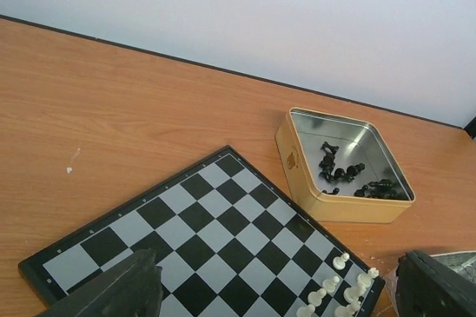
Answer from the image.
How far forward, along the gripper's axis, is the board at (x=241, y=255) from the tips of the jaws in cm? Answer in a sentence. Answer: Looking down the gripper's axis, the fingertips are behind the board by 22.3 centimetres.
Estimate how far the board sits to the left or right of the gripper tips. Answer in cm. Answer in a sentence. Answer: Taken left-right from the claw, the board is located 4.1 centimetres left.
